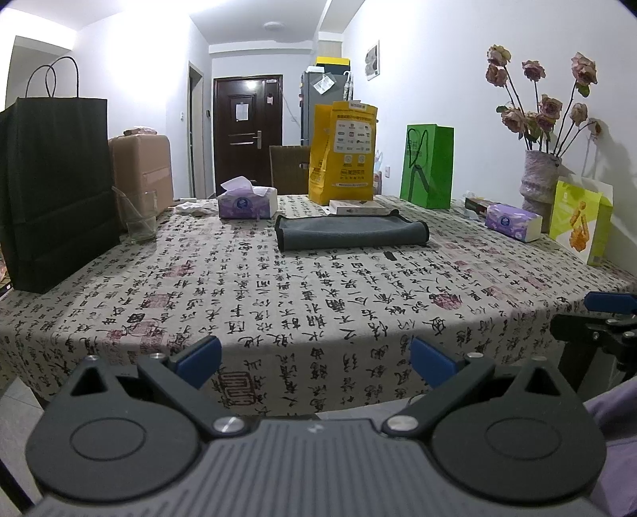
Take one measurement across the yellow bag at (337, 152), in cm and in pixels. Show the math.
Real span: about 18.9 cm
Opposite edges: (310, 151), (374, 154)
Span in the image = sqrt((374 - 310)^2 + (154 - 151)^2) = 64 px
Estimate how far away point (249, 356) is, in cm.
27.8
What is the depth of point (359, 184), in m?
0.838
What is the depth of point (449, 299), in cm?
35.6
